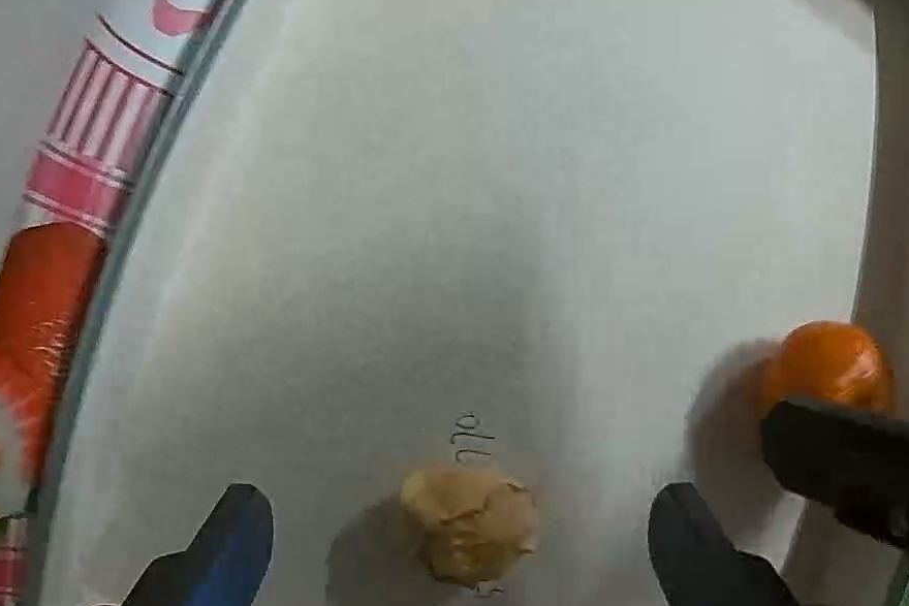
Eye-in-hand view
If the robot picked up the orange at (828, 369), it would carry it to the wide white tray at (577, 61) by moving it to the left in the frame.
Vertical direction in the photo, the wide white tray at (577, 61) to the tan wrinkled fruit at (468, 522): down.
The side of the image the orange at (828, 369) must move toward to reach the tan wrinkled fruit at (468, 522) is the left.
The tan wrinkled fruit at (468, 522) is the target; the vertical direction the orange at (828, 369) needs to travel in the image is down.
